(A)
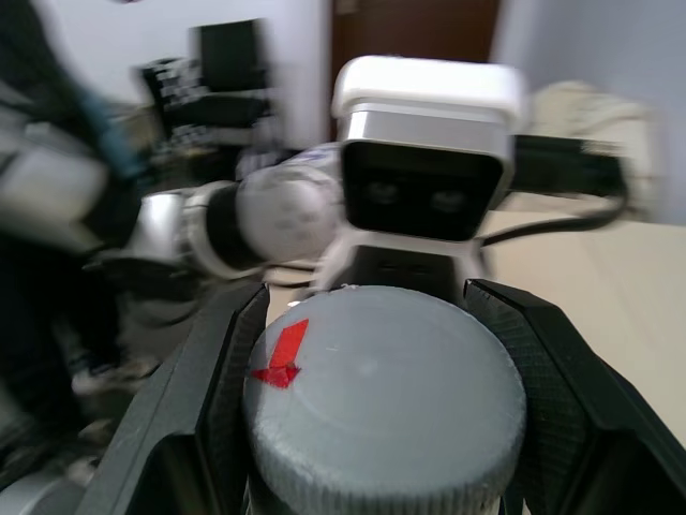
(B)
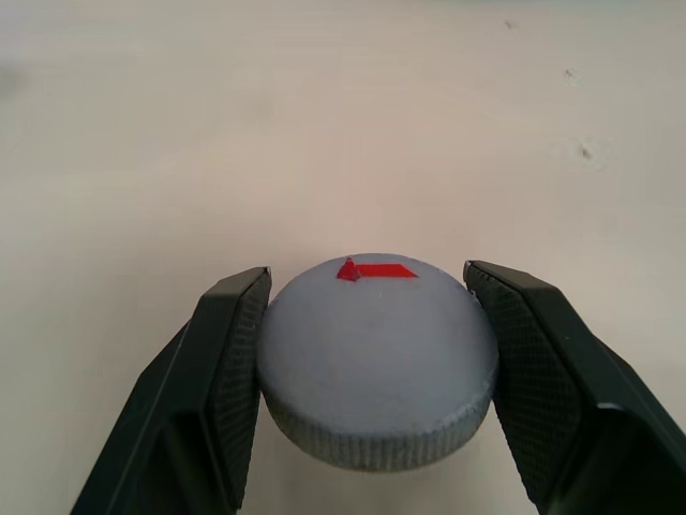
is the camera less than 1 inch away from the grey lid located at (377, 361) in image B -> no
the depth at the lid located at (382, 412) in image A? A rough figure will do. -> 3 inches
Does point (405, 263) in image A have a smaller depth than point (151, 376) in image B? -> no
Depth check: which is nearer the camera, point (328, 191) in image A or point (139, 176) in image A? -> point (328, 191) in image A
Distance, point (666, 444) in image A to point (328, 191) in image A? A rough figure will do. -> 8 inches
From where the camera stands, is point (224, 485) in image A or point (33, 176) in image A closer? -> point (224, 485) in image A
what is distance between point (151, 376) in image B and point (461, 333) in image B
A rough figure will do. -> 2 inches
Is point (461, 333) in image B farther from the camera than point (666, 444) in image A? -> yes
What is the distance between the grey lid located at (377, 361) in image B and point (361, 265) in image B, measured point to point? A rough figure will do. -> 1 inch
